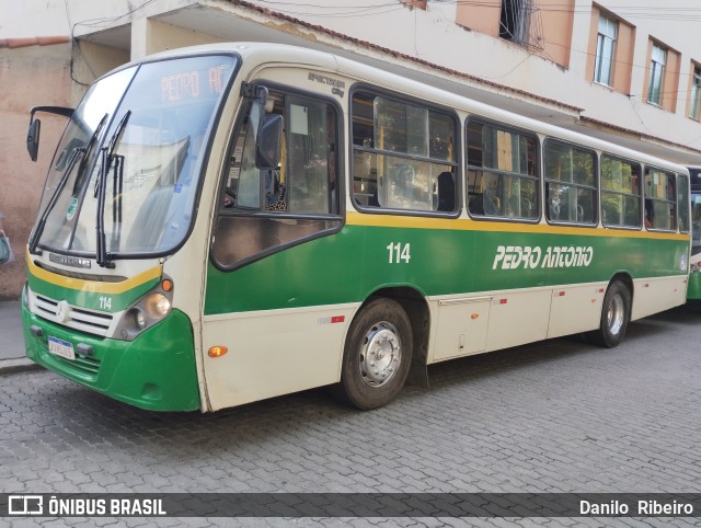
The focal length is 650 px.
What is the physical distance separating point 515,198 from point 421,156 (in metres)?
1.75

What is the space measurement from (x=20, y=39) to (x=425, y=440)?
8.60 m

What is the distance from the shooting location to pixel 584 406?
630 centimetres

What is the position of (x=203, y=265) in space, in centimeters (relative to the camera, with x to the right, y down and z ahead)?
(-96, 1, 425)

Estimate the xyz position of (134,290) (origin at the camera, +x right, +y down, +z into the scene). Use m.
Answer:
(-1.41, 0.17, 4.22)

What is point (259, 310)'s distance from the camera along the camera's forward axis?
15.0 feet

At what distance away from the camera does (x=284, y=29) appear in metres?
9.11

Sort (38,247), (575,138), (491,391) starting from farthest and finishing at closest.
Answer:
(575,138) > (491,391) > (38,247)

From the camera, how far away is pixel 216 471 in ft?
14.0

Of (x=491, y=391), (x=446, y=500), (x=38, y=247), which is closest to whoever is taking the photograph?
(x=446, y=500)

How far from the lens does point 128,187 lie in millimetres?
4500

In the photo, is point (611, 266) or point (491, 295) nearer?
point (491, 295)

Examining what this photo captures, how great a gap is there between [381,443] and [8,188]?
24.8ft

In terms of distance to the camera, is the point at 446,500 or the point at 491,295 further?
the point at 491,295

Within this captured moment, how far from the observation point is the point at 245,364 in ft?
14.8

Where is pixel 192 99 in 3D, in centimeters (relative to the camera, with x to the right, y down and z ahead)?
(-111, -116, 457)

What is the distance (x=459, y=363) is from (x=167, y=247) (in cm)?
473

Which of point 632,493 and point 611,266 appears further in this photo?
point 611,266

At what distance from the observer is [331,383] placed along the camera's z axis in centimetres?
533

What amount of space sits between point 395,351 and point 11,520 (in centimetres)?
332

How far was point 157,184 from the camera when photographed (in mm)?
4430

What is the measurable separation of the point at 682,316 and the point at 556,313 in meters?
7.30

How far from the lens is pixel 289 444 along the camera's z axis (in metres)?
4.85
